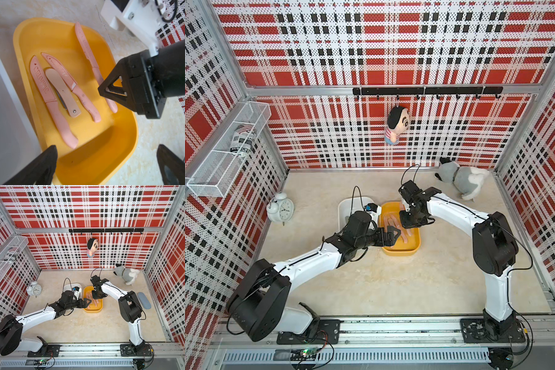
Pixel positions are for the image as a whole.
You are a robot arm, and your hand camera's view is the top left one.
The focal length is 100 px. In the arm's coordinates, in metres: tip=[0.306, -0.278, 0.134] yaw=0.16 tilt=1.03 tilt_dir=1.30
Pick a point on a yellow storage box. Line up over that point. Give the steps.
Yellow storage box: at (125, 128)
Going straight down, the gripper lands at: (67, 146)
Error right in the image ≈ 0.107 m
Error up in the image ≈ 0.031 m
Image right, in the arm's axes = (cos(yaw), sin(yaw)) = (cos(0.16), sin(0.16)) = (0.987, 0.159)
Image up, in the arm's axes = (-sin(yaw), cos(yaw)) = (-0.159, 0.987)
Move = error right × image right + error up × image up = 0.107 × (0.987, 0.159) + 0.031 × (-0.159, 0.987) = (0.101, 0.048) m
Goal = tip + move = (0.306, -0.278) + (0.101, 0.048) = (0.407, -0.230) m
Distance to move = √(0.101² + 0.048²) = 0.112 m
Lined up already (within 0.02 m)? 0.112 ≥ 0.02, so no
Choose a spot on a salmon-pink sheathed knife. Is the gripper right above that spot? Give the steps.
Salmon-pink sheathed knife: at (46, 95)
Going straight down, the gripper lands at: (67, 146)
Error right in the image ≈ -0.049 m
Error up in the image ≈ 0.077 m
Image right, in the arm's axes = (cos(yaw), sin(yaw)) = (cos(0.16), sin(0.16)) = (0.987, 0.159)
Image up, in the arm's axes = (-sin(yaw), cos(yaw)) = (-0.159, 0.987)
Move = error right × image right + error up × image up = -0.049 × (0.987, 0.159) + 0.077 × (-0.159, 0.987) = (-0.061, 0.068) m
Goal = tip + move = (0.306, -0.278) + (-0.061, 0.068) = (0.245, -0.210) m
Distance to move = √((-0.061)² + 0.068²) = 0.091 m
Lined up (within 0.02 m)? 0.091 ≥ 0.02, so no
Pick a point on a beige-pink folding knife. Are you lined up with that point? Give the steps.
Beige-pink folding knife: at (61, 91)
Going straight down, the gripper lands at: (67, 146)
Error right in the image ≈ -0.027 m
Error up in the image ≈ 0.090 m
Image right, in the arm's axes = (cos(yaw), sin(yaw)) = (cos(0.16), sin(0.16)) = (0.987, 0.159)
Image up, in the arm's axes = (-sin(yaw), cos(yaw)) = (-0.159, 0.987)
Move = error right × image right + error up × image up = -0.027 × (0.987, 0.159) + 0.090 × (-0.159, 0.987) = (-0.041, 0.085) m
Goal = tip + move = (0.306, -0.278) + (-0.041, 0.085) = (0.265, -0.193) m
Distance to move = √((-0.041)² + 0.085²) = 0.094 m
Lined up (within 0.02 m)? 0.094 ≥ 0.02, so no
